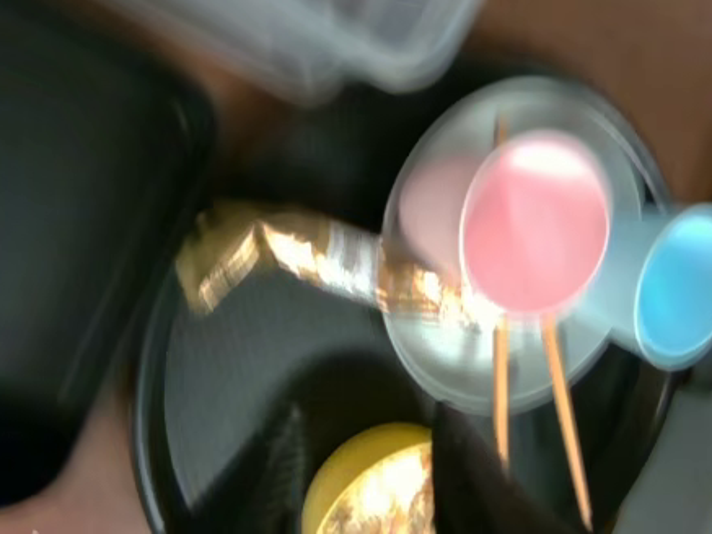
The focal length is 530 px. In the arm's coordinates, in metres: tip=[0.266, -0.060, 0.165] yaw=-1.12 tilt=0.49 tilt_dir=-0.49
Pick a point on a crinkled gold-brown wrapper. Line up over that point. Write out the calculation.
Crinkled gold-brown wrapper: pixel (251, 238)
Spot straight below the gripper: (237, 268)
Error right in the picture ≈ 0.006 m
Error up in the picture ≈ 0.013 m
Picture right, in the arm's axes = (cos(yaw), sin(yaw)) = (cos(-1.12), sin(-1.12)) = (0.436, -0.900)
Picture up, in the arm's axes = (-sin(yaw), cos(yaw)) = (0.900, 0.436)
Move = error right · picture right + error up · picture up = 0.006 · (0.436, -0.900) + 0.013 · (0.900, 0.436) = (0.014, 0.000) m
Goal = tip + move = (0.266, -0.060) + (0.014, 0.000) = (0.280, -0.060) m
Distance to move = √(0.014² + 0.000²) = 0.014 m
Lined up before the move (within 0.02 m)? 0.014 < 0.02, so yes
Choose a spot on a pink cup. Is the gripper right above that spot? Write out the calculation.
Pink cup: pixel (535, 217)
Spot straight below the gripper: (237, 268)
Error right in the picture ≈ 0.125 m
Error up in the picture ≈ 0.021 m
Picture right, in the arm's axes = (cos(yaw), sin(yaw)) = (cos(-1.12), sin(-1.12)) = (0.436, -0.900)
Picture up, in the arm's axes = (-sin(yaw), cos(yaw)) = (0.900, 0.436)
Move = error right · picture right + error up · picture up = 0.125 · (0.436, -0.900) + 0.021 · (0.900, 0.436) = (0.073, -0.103) m
Goal = tip + move = (0.266, -0.060) + (0.073, -0.103) = (0.339, -0.163) m
Distance to move = √(0.073² + (-0.103)²) = 0.126 m
Lined up (within 0.02 m)? 0.126 ≥ 0.02, so no
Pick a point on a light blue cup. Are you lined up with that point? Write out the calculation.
Light blue cup: pixel (657, 298)
Spot straight below the gripper: (237, 268)
Error right in the picture ≈ 0.221 m
Error up in the picture ≈ -0.029 m
Picture right, in the arm's axes = (cos(yaw), sin(yaw)) = (cos(-1.12), sin(-1.12)) = (0.436, -0.900)
Picture up, in the arm's axes = (-sin(yaw), cos(yaw)) = (0.900, 0.436)
Move = error right · picture right + error up · picture up = 0.221 · (0.436, -0.900) + (-0.029) · (0.900, 0.436) = (0.070, -0.212) m
Goal = tip + move = (0.266, -0.060) + (0.070, -0.212) = (0.336, -0.272) m
Distance to move = √(0.070² + (-0.212)²) = 0.223 m
Lined up (within 0.02 m)? 0.223 ≥ 0.02, so no
